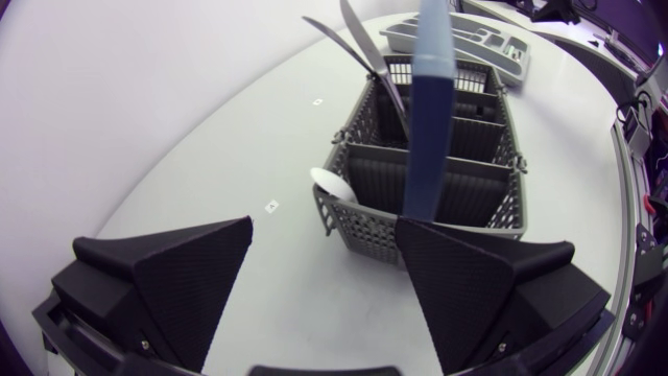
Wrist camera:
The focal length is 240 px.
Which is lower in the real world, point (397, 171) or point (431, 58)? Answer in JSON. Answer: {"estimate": "point (397, 171)"}
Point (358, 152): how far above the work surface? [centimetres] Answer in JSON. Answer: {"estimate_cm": 9.8}
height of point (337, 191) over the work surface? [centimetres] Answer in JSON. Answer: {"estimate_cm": 11.6}
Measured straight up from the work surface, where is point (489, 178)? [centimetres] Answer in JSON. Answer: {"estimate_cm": 9.5}
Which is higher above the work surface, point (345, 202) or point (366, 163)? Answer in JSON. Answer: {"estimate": "point (345, 202)"}
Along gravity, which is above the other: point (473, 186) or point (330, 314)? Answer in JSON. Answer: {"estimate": "point (473, 186)"}
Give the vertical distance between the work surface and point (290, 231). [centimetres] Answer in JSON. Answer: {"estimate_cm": 0.0}
